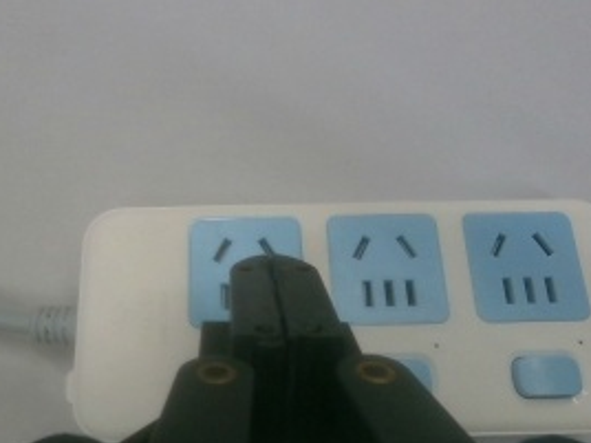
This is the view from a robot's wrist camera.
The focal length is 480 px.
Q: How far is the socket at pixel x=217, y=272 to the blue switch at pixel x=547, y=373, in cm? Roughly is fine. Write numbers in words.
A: ten centimetres
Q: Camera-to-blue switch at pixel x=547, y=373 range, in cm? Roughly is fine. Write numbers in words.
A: thirteen centimetres
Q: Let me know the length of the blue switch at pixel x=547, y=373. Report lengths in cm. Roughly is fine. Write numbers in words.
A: two centimetres
